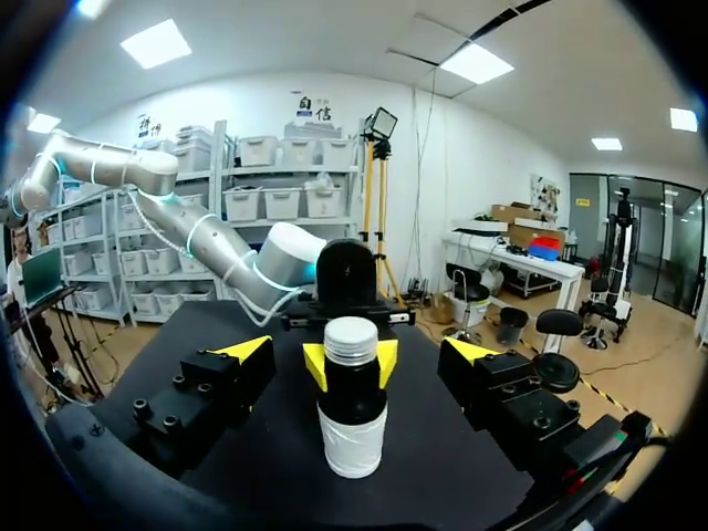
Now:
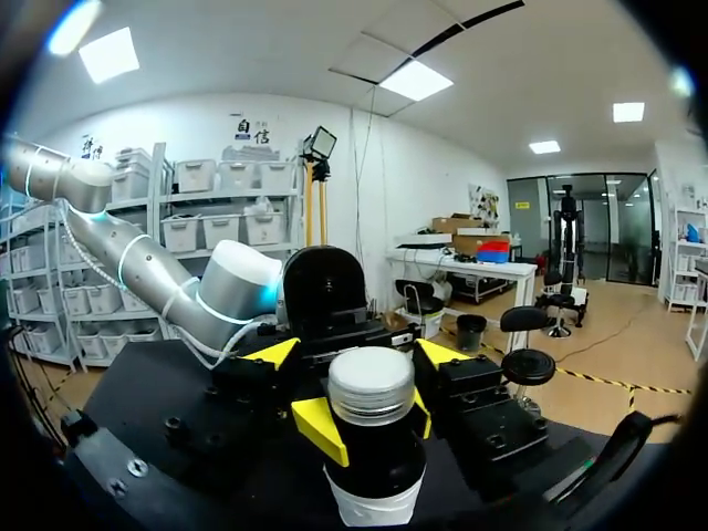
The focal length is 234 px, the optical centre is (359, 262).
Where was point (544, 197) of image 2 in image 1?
[605, 197]
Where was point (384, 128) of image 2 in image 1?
[447, 109]
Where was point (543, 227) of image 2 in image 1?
[601, 228]
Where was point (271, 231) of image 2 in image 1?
[331, 206]
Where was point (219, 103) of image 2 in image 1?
[278, 81]
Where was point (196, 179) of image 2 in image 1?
[258, 154]
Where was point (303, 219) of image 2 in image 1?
[363, 196]
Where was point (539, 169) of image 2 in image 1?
[601, 166]
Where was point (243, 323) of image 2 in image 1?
[290, 290]
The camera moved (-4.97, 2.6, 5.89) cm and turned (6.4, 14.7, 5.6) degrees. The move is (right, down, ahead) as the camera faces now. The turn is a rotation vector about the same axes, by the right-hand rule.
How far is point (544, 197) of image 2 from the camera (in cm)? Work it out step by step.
In image 1: (605, 197)
Lens distortion: too large to triangulate
Depth by eye ~ 374.6 cm
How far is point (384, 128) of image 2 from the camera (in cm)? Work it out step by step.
In image 1: (447, 109)
Lens distortion: too large to triangulate
Depth by eye ~ 263.0 cm
